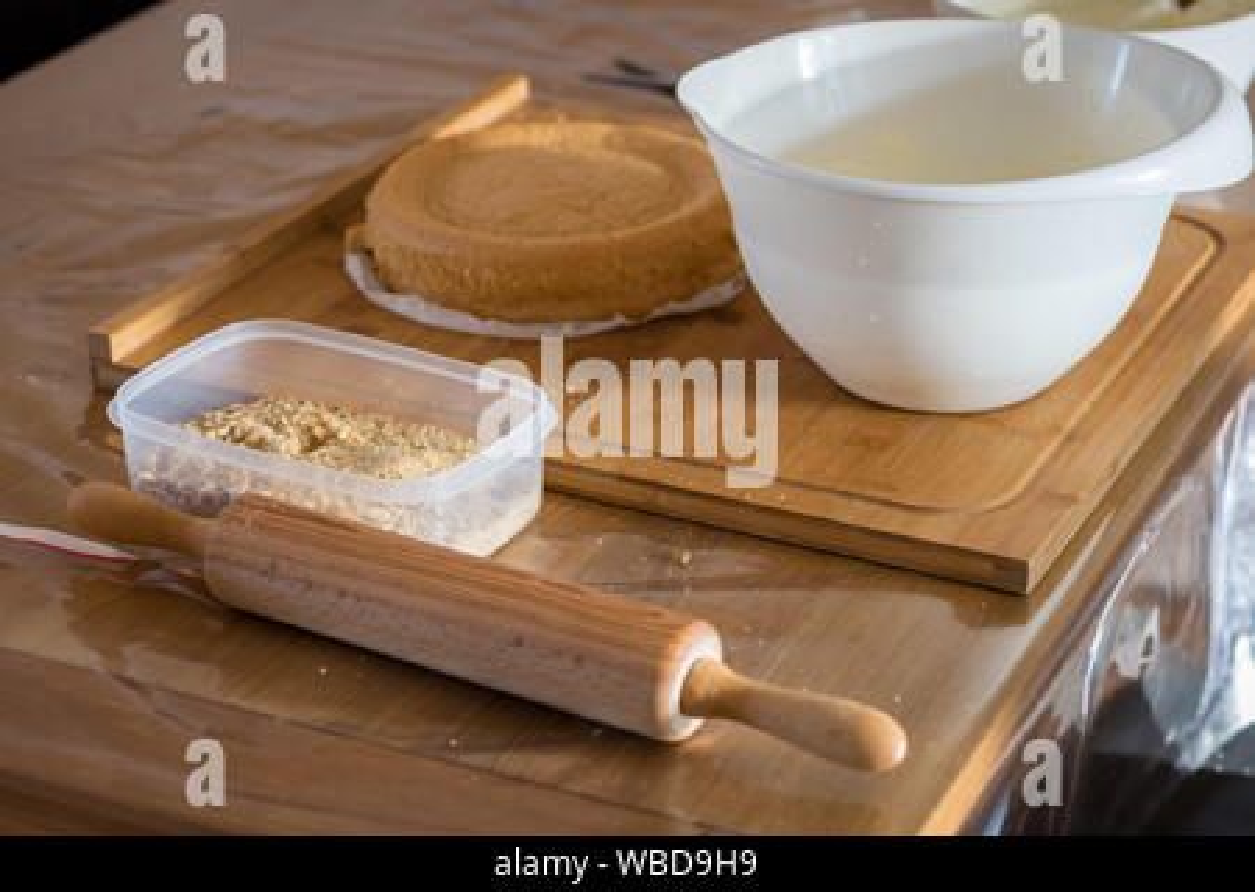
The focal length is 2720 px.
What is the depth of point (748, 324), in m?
1.564
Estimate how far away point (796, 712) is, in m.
1.172
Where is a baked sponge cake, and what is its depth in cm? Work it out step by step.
Location: (550, 221)
Opposite edges: (350, 229), (729, 218)
Span in the image = sqrt((729 - 350)^2 + (229 - 218)^2) = 379 px
Physical span: about 22.1 cm
Distance from the camera = focal length * physical span / span in the image = 2720 * 22.1 / 379 = 158.6 cm
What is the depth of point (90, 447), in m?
1.456
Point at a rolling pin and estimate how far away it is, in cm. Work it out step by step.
Location: (489, 625)
Opposite edges: (71, 500), (899, 751)
Span in the image = sqrt((899 - 71)^2 + (751 - 500)^2) = 865 px
Physical span: about 39.2 cm
Distance from the camera = focal length * physical span / span in the image = 2720 * 39.2 / 865 = 123.3 cm
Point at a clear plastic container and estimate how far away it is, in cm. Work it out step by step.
Location: (350, 383)
Opposite edges: (110, 405), (539, 461)
Span in the image = sqrt((539 - 110)^2 + (461 - 405)^2) = 433 px
Physical span: about 22.1 cm
Distance from the camera = focal length * physical span / span in the image = 2720 * 22.1 / 433 = 138.8 cm
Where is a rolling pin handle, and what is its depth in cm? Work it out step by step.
Location: (796, 717)
Opposite edges: (684, 681), (904, 751)
Span in the image = sqrt((904 - 684)^2 + (751 - 681)^2) = 231 px
Physical span: about 9.9 cm
Distance from the camera = focal length * physical span / span in the image = 2720 * 9.9 / 231 = 116.6 cm
